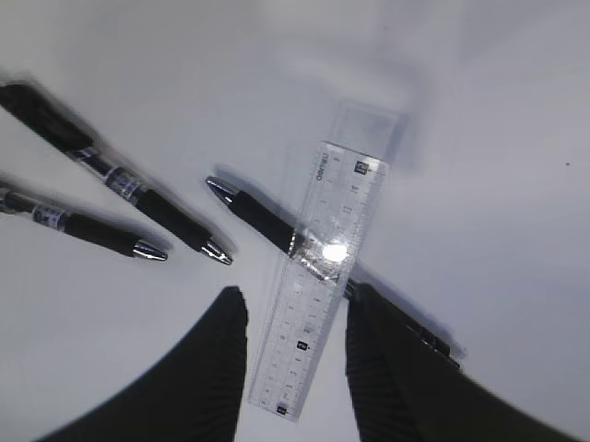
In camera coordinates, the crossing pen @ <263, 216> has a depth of 20.8 cm.
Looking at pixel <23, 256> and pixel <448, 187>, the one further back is pixel <23, 256>.
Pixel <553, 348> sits 20.6 cm from the camera.
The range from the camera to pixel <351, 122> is 19.3 cm.
